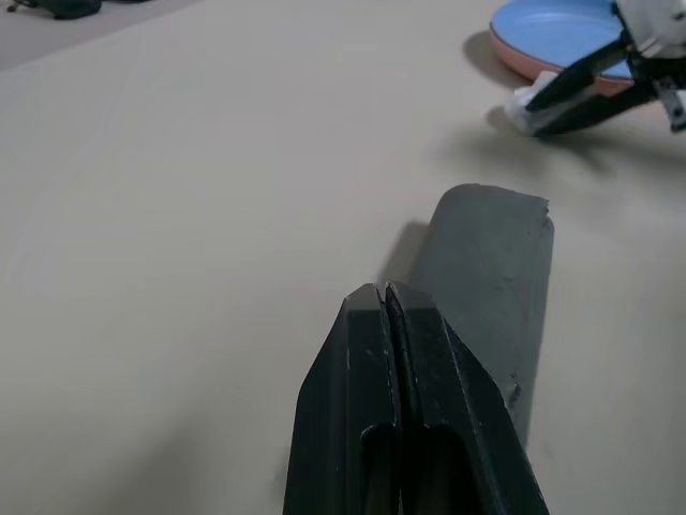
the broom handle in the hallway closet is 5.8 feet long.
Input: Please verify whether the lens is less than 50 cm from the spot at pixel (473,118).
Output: Yep
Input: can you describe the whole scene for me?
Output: a dark gripper points out over a pale, mostly bare surface, with a flat grey object with rounded corners just beyond it. at the top right, another dark gripper is by something white and crumpled, next to a round dish that's blue inside and pinkish outside. a bit of something dark shows at the top left.
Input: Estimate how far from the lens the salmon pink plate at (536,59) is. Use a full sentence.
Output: The salmon pink plate at (536,59) has a depth from the camera of 34.7 cm.
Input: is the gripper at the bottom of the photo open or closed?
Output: it's closed, with its two fingers pressed together.
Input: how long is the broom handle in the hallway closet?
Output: 5.8 feet
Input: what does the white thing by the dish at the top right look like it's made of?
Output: maybe soft cloth or tissue
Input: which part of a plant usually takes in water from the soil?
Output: the roots
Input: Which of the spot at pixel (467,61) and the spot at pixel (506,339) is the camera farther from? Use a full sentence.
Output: As for the spot at pixel (467,61) and the spot at pixel (506,339), the farther away is the spot at pixel (467,61).
